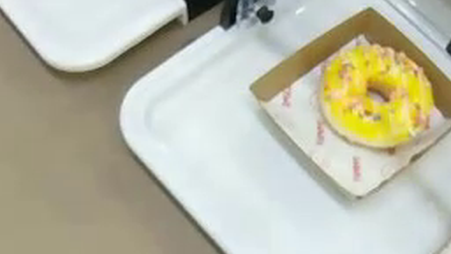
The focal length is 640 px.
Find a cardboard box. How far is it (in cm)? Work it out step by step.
Position in the image: (367, 23)
Edges: (310, 43), (415, 159)
Apparent span = √((415 - 310)² + (159 - 43)²) = 156 px
Actual span ≈ 13.2 cm
Depth = focal length × actual span / apparent span = 640 × 13.2 / 156 = 54.2 cm
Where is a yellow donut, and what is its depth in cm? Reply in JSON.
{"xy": [377, 101], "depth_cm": 52.1}
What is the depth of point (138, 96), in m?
0.50
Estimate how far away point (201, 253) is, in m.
0.49
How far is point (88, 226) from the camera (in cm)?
49.4
